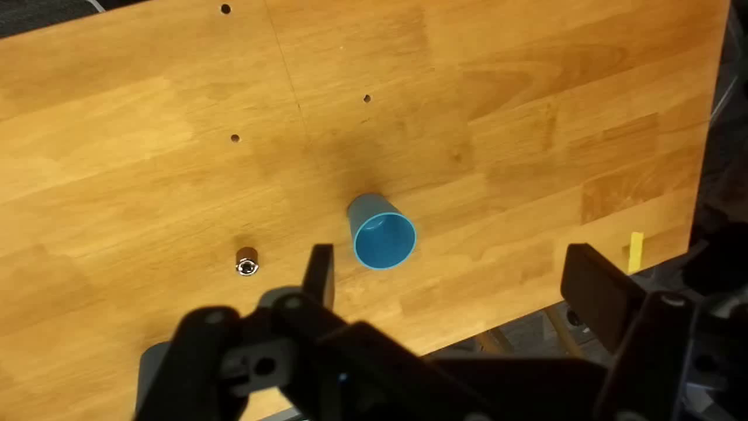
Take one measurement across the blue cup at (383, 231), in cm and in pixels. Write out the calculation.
True size ≈ 9.5 cm
Endpoints: (377, 194), (389, 268)
Size in pixels = √((389 - 377)² + (268 - 194)²) = 75 px
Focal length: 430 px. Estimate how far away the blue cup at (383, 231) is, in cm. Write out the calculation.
Distance from the camera = focal length · true size / size in pixels = 430 · 9.5 / 75 = 54.5 cm
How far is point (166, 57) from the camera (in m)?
0.441
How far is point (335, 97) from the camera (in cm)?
50.2
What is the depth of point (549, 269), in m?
0.713
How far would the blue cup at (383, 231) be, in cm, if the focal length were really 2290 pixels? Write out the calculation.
Distance from the camera = focal length · true size / size in pixels = 2290 · 9.5 / 75 = 290.1 cm
